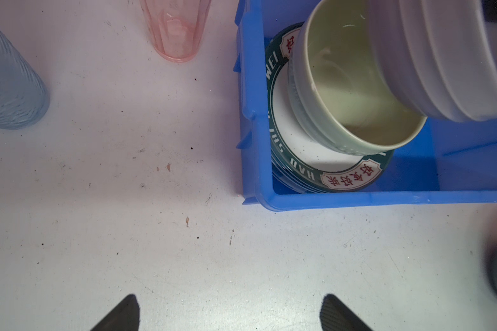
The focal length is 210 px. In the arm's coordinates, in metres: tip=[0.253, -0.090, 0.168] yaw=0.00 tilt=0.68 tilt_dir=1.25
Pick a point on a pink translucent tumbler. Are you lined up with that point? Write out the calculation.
Pink translucent tumbler: at (174, 17)
Where the gripper would land if lowered vertically: (194, 258)
Offset right in the image ≈ -0.031 m
Offset up in the image ≈ 0.217 m
Image right, in the arm's axes = (cos(yaw), sin(yaw)) = (cos(0.00), sin(0.00)) = (1.000, 0.000)
Image up, in the arm's axes = (-sin(yaw), cos(yaw)) = (0.000, 1.000)
Move = offset right × image right + offset up × image up = -0.031 × (1.000, 0.000) + 0.217 × (0.000, 1.000) = (-0.031, 0.217) m
Target = tip + move = (0.253, -0.090) + (-0.031, 0.217) = (0.222, 0.127) m
Distance to move = √((-0.031)² + 0.217²) = 0.219 m
Lined up (within 0.02 m)? 0.219 ≥ 0.02, so no
